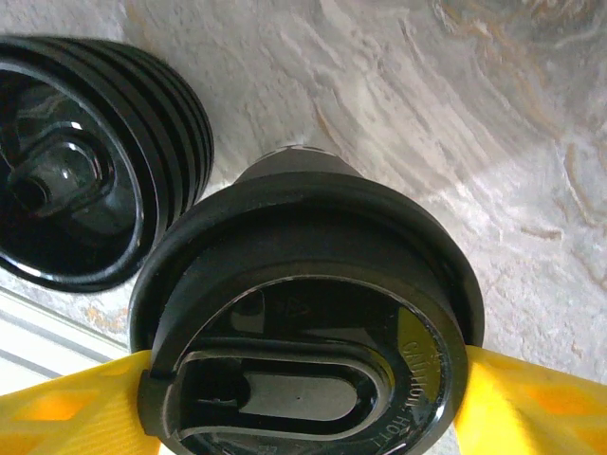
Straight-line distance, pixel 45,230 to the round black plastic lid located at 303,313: 12.6 centimeters.
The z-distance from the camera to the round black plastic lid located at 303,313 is 7.7 centimeters.
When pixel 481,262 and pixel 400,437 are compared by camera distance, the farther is pixel 481,262.
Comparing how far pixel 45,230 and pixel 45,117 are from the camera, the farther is pixel 45,230.
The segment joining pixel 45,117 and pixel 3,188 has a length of 3.8 centimeters.
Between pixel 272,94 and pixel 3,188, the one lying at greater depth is pixel 272,94.
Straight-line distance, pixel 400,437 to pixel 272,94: 15.6 centimeters.
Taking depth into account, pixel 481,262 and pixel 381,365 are 15.8 centimeters apart.
